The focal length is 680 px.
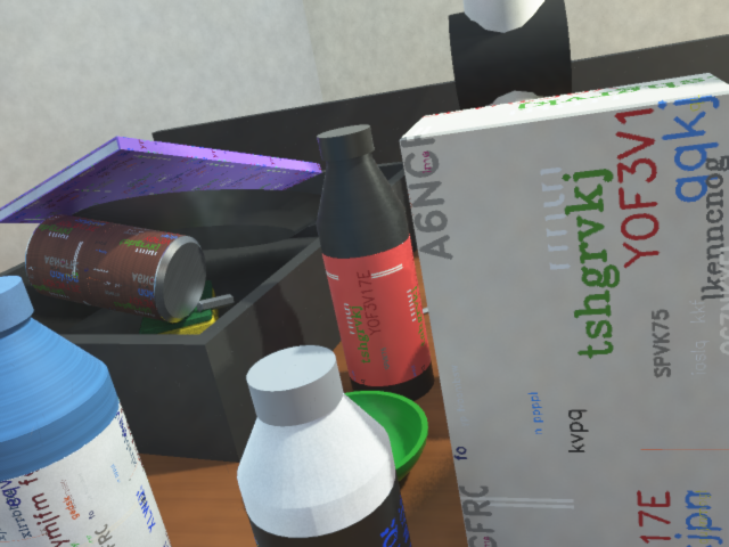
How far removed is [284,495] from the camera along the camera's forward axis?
213 millimetres

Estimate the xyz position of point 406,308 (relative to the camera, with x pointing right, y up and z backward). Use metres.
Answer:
(0.024, -0.020, -0.391)

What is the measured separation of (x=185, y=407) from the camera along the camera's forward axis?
38.1 cm

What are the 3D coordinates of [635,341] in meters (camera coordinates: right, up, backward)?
(0.086, -0.022, -0.216)

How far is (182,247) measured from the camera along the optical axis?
497 mm

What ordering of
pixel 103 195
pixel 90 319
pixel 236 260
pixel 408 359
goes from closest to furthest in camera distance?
pixel 408 359
pixel 103 195
pixel 90 319
pixel 236 260

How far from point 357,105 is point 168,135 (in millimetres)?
297

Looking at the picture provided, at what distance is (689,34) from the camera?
2554 mm

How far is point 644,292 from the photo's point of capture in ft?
0.69

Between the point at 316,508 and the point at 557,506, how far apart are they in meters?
0.09

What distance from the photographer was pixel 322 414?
21.7cm

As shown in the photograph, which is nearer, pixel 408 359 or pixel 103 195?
pixel 408 359

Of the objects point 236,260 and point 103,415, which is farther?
point 236,260

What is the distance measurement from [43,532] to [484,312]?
0.588 feet

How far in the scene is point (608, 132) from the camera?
7.64 inches

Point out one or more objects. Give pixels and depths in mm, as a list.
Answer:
- plate (215, 214): 531 mm
- can (116, 267): 488 mm
- book (150, 176): 507 mm
- bottle (371, 269): 376 mm

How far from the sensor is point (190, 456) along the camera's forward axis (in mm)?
395

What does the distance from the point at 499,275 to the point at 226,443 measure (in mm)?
223
